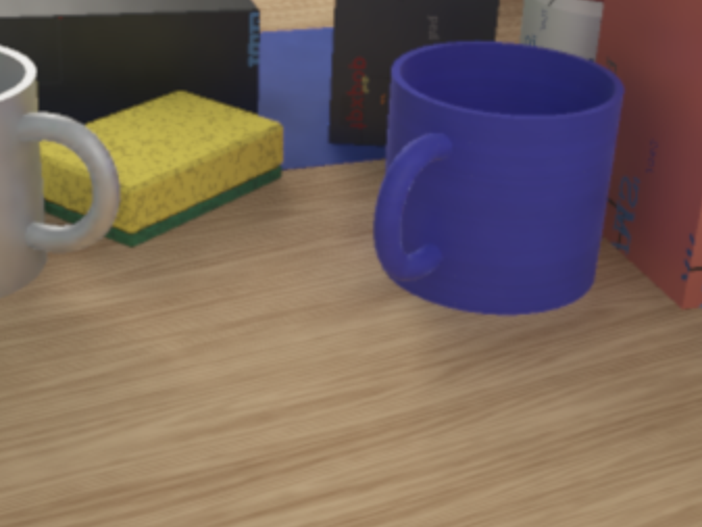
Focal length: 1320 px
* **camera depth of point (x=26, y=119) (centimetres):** 48.2
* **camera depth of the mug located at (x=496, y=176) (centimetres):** 48.2
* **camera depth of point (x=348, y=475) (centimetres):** 41.1
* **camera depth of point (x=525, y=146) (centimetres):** 47.6
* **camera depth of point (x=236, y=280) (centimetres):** 52.3
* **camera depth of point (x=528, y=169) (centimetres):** 48.1
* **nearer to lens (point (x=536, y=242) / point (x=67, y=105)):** point (x=536, y=242)
